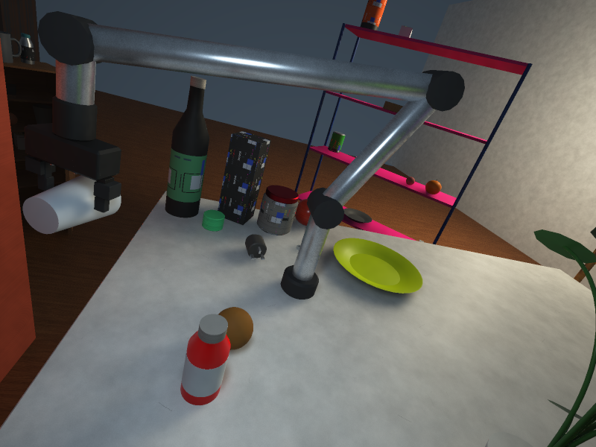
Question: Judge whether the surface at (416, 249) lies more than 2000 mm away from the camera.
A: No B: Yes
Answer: A

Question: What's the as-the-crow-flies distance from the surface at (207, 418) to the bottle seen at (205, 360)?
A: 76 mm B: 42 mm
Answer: A

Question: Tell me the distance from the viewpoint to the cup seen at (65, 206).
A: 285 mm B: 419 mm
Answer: B

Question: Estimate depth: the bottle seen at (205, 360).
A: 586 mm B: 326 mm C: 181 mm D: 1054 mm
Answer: B

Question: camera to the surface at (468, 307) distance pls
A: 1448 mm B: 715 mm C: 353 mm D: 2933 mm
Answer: B

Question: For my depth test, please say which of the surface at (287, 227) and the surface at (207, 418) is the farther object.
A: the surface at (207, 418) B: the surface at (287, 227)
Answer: B

